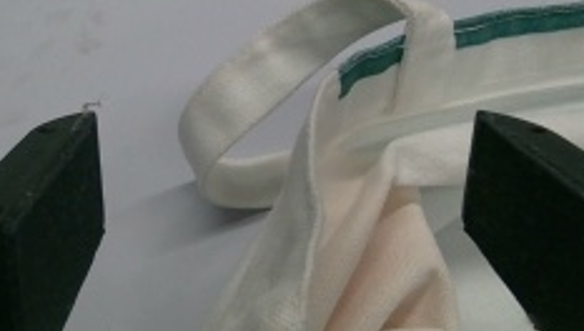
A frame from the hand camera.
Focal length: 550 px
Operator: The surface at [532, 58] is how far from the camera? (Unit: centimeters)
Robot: It's 19.9 centimeters away.
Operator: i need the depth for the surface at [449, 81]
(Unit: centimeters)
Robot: 18.5 centimeters from the camera.
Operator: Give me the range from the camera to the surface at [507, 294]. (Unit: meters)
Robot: Somewhere near 0.207 meters.
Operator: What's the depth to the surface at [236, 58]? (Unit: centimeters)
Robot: It's roughly 17.9 centimeters from the lens.
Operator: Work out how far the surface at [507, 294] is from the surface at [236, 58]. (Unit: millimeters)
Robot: Approximately 127 millimeters.
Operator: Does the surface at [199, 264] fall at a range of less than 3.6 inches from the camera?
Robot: No
